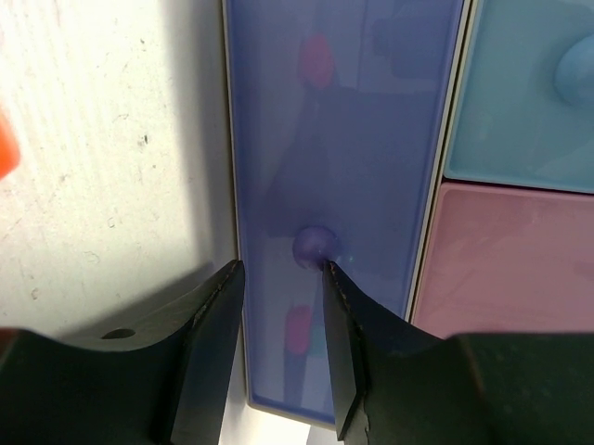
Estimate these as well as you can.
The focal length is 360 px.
The gap between the jaw tips and the pink drawer at (510,260) is about 3 inches.
The left-right offset of the round knob at (574,76) with respect to the end effector is 3 inches to the right.
The axial distance from the jaws to the blue drawer at (339,82) is 1 inch.
For alignment with the blue-purple knob at (316,245), the direction of travel is right.
